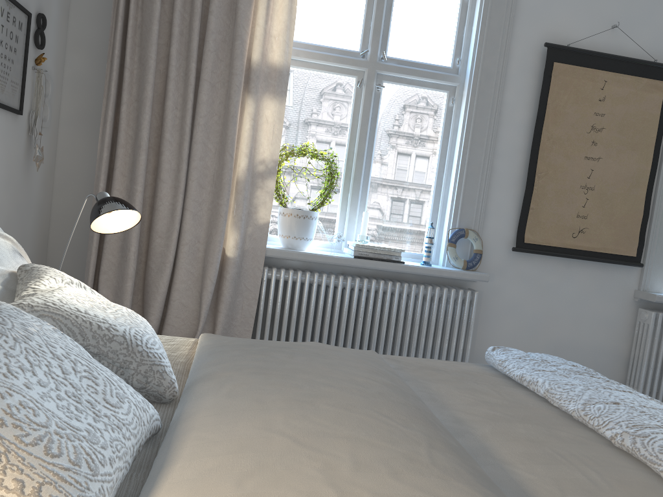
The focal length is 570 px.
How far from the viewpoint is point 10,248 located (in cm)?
152

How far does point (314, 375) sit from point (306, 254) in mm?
1705

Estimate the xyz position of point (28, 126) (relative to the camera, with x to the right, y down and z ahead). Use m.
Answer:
(-1.32, -0.58, 2.50)

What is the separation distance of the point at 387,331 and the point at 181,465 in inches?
92.5

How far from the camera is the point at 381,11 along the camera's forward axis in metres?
3.08

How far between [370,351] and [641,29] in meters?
2.65

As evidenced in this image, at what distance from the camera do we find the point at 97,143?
2.89m

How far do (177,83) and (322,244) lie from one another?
1.11 meters

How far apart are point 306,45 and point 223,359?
2223mm

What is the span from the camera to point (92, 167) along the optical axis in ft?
9.51

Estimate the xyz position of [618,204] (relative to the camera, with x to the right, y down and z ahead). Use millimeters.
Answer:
(1612, -309, 3230)

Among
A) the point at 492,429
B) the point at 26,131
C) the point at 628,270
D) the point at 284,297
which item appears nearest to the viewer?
the point at 492,429

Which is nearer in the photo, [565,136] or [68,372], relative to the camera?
[68,372]

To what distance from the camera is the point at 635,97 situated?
318 cm

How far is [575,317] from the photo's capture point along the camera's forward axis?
10.8 ft

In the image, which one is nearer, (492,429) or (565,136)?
(492,429)

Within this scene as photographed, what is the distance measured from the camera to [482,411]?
1305 millimetres

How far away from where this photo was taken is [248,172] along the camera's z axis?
8.98ft

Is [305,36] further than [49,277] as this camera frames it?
Yes

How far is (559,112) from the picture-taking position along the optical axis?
313 cm

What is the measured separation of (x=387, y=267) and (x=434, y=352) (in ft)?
1.82

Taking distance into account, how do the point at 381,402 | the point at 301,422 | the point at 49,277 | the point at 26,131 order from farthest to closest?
the point at 26,131, the point at 49,277, the point at 381,402, the point at 301,422

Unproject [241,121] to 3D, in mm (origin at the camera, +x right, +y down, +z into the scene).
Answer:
(-435, -669, 2788)
